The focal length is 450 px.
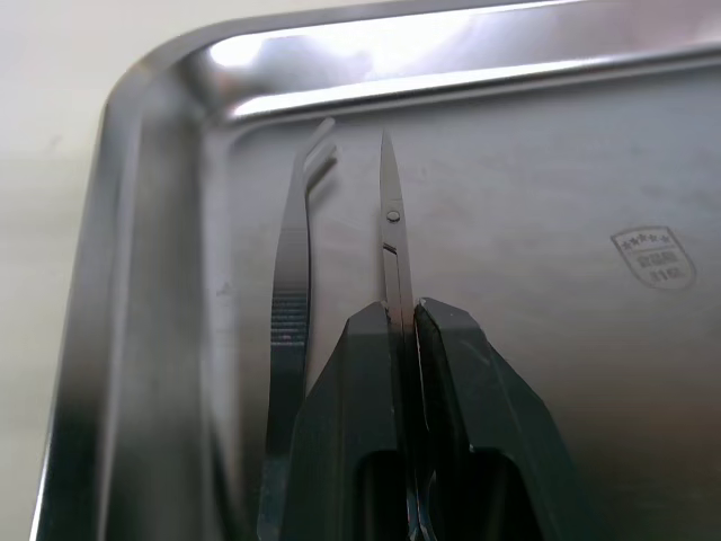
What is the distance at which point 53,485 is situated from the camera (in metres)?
0.075

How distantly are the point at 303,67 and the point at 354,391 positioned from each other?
0.126 metres

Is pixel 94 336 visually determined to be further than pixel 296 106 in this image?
No

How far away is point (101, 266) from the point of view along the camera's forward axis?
0.096m

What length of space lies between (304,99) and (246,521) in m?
0.124

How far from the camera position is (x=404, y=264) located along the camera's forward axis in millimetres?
115

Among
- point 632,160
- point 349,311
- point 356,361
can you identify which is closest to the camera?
point 356,361

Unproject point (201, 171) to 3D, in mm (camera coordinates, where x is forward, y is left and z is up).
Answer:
(130, 48, 29)

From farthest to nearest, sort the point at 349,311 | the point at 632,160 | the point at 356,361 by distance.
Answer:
the point at 632,160, the point at 349,311, the point at 356,361

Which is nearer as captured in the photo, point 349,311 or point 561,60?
point 349,311

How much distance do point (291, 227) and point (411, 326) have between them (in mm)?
49

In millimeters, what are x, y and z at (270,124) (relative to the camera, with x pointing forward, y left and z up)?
(142, 30, 47)

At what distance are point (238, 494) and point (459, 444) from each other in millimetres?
55

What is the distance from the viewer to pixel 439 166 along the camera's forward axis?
136 mm

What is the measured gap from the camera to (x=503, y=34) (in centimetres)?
15.7

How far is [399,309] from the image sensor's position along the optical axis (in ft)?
0.344

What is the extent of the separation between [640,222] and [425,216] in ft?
0.198

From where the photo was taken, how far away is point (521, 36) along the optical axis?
15.9 centimetres

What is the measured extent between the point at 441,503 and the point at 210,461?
48 millimetres

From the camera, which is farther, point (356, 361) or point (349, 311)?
point (349, 311)

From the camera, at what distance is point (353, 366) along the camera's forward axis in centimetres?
6.9

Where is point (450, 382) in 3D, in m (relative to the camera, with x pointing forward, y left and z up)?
(0.067, -0.013, -0.017)

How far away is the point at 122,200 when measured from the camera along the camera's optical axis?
114 millimetres
